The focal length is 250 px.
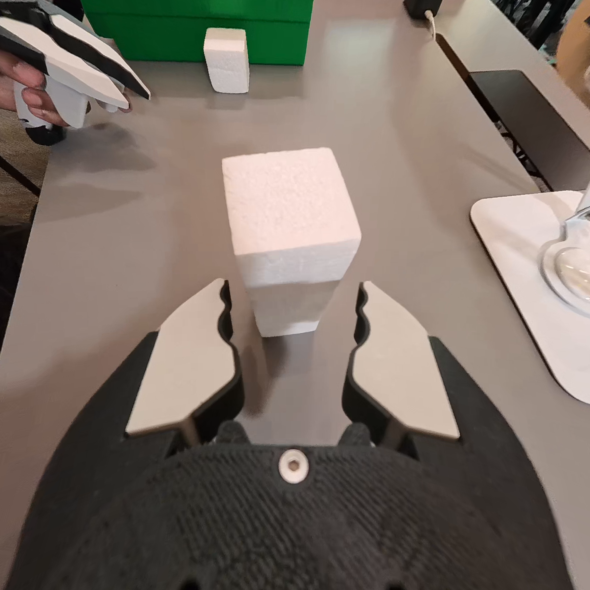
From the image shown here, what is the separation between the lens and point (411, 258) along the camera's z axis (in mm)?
263

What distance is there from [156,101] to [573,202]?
546 millimetres

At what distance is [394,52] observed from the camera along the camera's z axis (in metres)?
0.412

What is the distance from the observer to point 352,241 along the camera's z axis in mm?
93

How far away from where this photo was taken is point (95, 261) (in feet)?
0.792

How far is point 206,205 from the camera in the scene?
10.80 inches

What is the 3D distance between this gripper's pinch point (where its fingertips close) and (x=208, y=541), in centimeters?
11.6

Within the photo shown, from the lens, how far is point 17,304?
0.726 ft

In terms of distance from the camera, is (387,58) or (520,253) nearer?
(520,253)

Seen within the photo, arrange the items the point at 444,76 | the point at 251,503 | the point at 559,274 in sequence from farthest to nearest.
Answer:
the point at 444,76, the point at 559,274, the point at 251,503

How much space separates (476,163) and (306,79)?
271 millimetres

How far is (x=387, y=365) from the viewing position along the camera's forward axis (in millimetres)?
79

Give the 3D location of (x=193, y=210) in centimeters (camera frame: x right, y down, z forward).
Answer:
(-11.1, -9.3, 27.1)

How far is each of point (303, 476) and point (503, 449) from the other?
4.8 centimetres

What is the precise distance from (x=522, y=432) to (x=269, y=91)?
0.488m

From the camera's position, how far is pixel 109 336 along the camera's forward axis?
215 millimetres

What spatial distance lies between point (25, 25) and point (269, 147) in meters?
0.222

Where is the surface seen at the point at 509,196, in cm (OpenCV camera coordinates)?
(25.9, -11.9, 29.9)

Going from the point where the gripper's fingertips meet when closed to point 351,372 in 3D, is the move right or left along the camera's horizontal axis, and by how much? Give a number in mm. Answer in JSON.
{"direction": "right", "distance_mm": 18}

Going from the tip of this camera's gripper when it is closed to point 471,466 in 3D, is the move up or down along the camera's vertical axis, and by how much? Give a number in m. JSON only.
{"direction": "down", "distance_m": 0.045}

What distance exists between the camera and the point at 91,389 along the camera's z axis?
7.84 inches

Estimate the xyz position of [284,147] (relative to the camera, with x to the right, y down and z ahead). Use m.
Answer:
(-0.013, -0.188, 0.315)

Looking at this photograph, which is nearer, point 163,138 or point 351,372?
point 351,372

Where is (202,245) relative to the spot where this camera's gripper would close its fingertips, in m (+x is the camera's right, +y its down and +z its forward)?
(-0.095, -0.043, 0.109)

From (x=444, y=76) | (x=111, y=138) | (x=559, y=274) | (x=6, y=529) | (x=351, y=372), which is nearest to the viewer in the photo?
(x=351, y=372)

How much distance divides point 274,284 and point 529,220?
13.31 inches

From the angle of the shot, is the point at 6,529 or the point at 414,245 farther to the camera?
the point at 414,245
